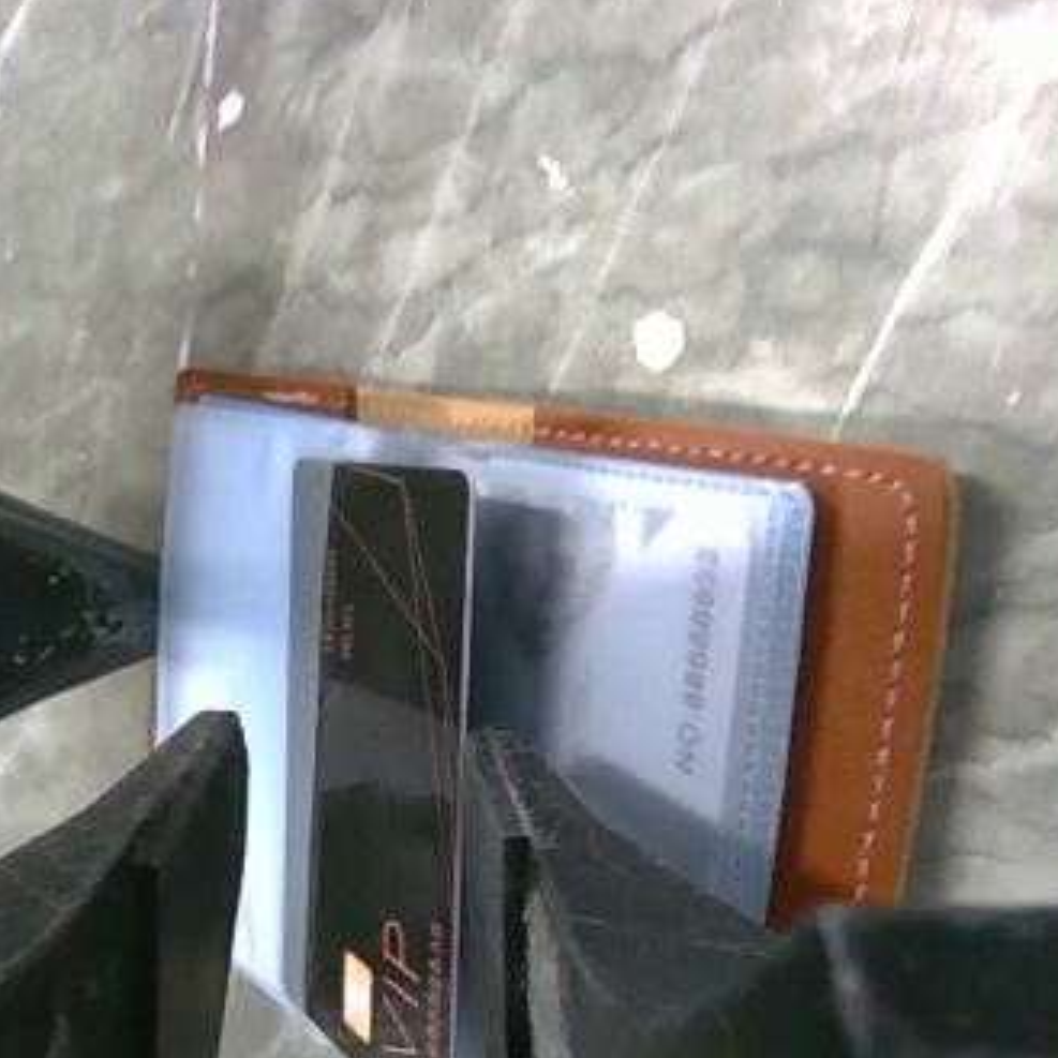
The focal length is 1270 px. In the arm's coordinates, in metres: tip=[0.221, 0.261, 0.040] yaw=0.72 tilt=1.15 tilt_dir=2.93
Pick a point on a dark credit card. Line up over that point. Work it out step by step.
Dark credit card: at (397, 541)
Going straight down, the gripper lands at: (456, 722)
Gap right in the image ≈ -0.013 m
Gap up in the image ≈ 0.022 m
Image right, in the arm's axes = (cos(yaw), sin(yaw)) = (cos(0.72), sin(0.72)) = (0.752, 0.659)
Image up, in the arm's axes = (-sin(yaw), cos(yaw)) = (-0.659, 0.752)
Move = gap right · image right + gap up · image up = -0.013 · (0.752, 0.659) + 0.022 · (-0.659, 0.752) = (-0.024, 0.008) m
New position = tip + move = (0.221, 0.261) + (-0.024, 0.008) = (0.197, 0.269) m
Distance to move = √((-0.024)² + 0.008²) = 0.025 m
Lined up to begin with (within 0.02 m)? 0.025 ≥ 0.02, so no
